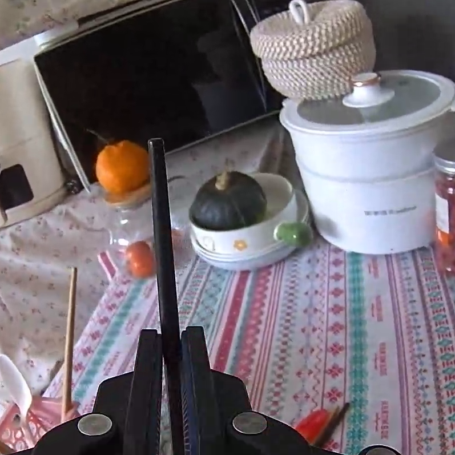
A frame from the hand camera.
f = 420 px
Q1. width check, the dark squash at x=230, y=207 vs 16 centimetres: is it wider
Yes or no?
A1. No.

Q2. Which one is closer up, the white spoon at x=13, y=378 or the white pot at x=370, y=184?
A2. Should be the white spoon.

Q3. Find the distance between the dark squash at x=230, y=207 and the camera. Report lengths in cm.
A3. Its depth is about 55.1 centimetres.

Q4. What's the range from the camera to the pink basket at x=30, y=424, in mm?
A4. Roughly 361 millimetres.

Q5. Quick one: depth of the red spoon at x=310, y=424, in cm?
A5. The depth is 33.5 centimetres.

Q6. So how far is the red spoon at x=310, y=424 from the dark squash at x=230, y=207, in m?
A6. It comes to 0.301 metres.

